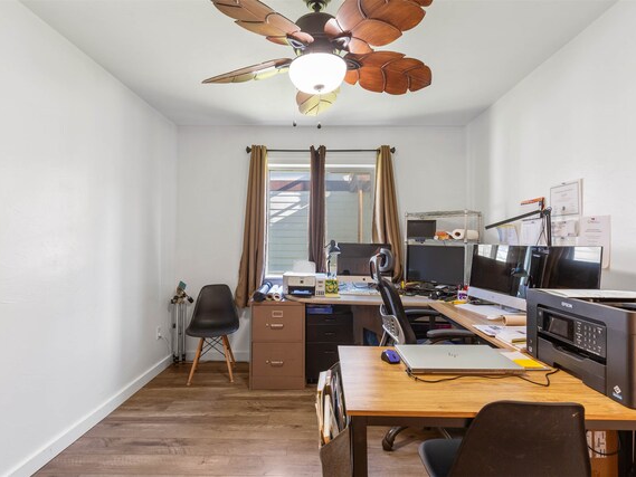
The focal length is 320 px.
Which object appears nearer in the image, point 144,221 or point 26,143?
point 26,143

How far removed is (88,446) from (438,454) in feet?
7.14

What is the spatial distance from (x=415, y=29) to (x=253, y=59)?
1.09m

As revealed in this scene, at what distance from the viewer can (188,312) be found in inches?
140

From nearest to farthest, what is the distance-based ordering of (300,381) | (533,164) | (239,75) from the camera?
1. (239,75)
2. (533,164)
3. (300,381)

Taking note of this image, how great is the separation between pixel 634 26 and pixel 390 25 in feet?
4.34

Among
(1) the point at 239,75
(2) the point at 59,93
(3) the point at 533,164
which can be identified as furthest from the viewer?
(3) the point at 533,164

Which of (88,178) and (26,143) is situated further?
(88,178)

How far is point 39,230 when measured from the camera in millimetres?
1852

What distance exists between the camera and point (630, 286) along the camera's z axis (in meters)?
1.63

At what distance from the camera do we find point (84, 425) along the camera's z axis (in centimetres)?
218

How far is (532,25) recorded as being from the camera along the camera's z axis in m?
1.87

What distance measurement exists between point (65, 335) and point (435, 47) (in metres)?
3.01

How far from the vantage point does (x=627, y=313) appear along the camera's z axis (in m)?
1.00

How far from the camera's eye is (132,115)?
2766 millimetres

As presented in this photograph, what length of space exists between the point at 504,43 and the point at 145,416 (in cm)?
361

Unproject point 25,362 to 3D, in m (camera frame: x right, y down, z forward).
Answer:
(-1.61, 0.68, 1.76)

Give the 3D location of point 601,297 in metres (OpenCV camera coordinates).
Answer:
(1.08, 0.23, 1.22)

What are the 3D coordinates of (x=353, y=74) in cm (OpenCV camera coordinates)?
(19, -88, 172)

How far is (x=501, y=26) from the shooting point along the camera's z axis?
6.18 ft

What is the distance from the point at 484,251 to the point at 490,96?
1.42 meters

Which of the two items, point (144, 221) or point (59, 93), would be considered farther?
point (144, 221)

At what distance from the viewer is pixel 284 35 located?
56.8 inches
